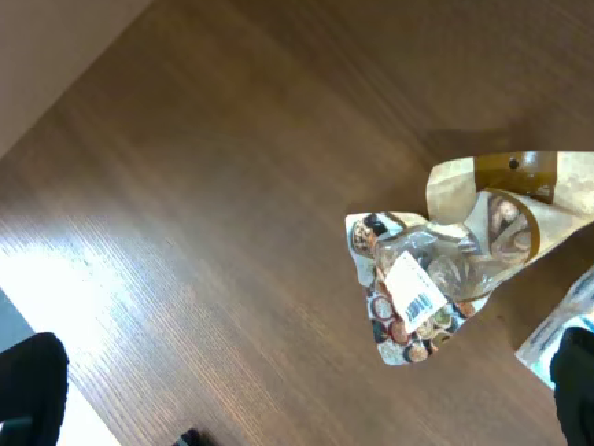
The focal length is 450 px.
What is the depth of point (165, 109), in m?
0.462
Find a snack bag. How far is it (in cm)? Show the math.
Position in the image: (513, 199)
Edges: (444, 164), (508, 277)
Size in the image = √((508 − 444)² + (277 − 164)²) = 130 px
Physical size ≈ 10.4 cm
Distance from the camera = focal length × physical size / size in the image = 450 × 10.4 / 130 = 36.0 cm
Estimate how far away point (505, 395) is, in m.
0.367
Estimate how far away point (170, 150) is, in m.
0.453
